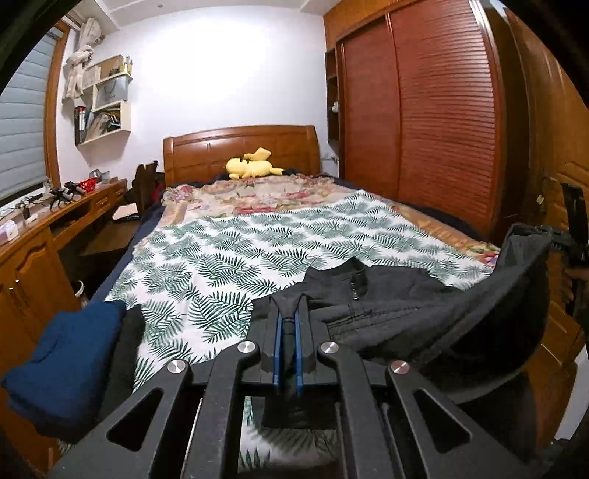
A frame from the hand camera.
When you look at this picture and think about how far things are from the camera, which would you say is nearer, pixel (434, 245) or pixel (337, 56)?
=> pixel (434, 245)
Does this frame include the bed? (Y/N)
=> Y
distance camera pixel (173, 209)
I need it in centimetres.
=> 125.6 cm
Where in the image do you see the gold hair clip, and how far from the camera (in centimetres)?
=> no gold hair clip in view
